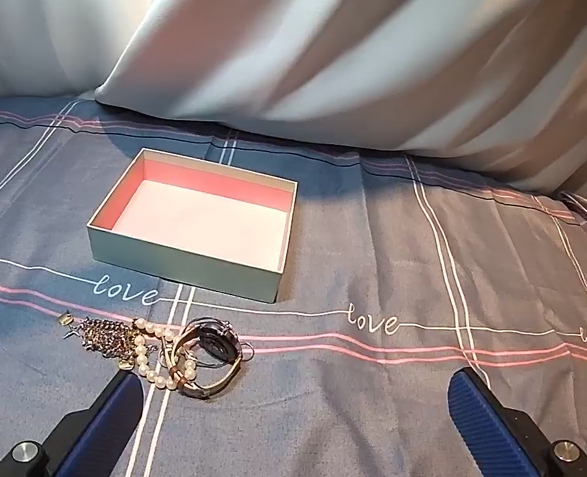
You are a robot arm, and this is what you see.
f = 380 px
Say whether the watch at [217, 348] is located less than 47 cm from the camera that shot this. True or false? true
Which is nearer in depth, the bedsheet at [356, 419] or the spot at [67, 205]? Closer: the bedsheet at [356, 419]
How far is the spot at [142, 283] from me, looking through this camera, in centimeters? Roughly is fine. That's 36 cm.
